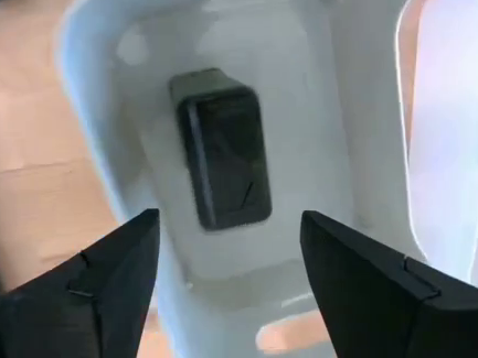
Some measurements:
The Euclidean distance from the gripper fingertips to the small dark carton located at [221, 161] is 3 centimetres.
